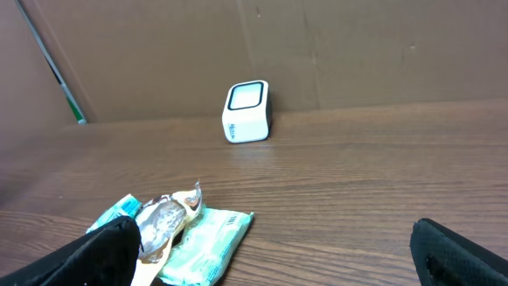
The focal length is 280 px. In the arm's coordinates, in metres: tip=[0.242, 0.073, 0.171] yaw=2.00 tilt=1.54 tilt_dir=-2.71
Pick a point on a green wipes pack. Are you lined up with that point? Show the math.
Green wipes pack: pixel (195, 267)
Where the gripper would land, going straight down: below the image
Error right in the image ≈ -0.115 m
Error up in the image ≈ 0.120 m
Image right, in the arm's axes = (cos(yaw), sin(yaw)) = (cos(2.00), sin(2.00)) = (-0.416, 0.909)
Image up, in the arm's axes = (-sin(yaw), cos(yaw)) = (-0.909, -0.416)
Move = error right × image right + error up × image up = -0.115 × (-0.416, 0.909) + 0.120 × (-0.909, -0.416) = (-0.061, -0.154) m
Target = tip + move = (0.242, 0.073) + (-0.061, -0.154) = (0.181, -0.081) m
Length of the move = √((-0.061)² + (-0.154)²) = 0.166 m
Lined up (within 0.02 m)? 0.166 ≥ 0.02, so no
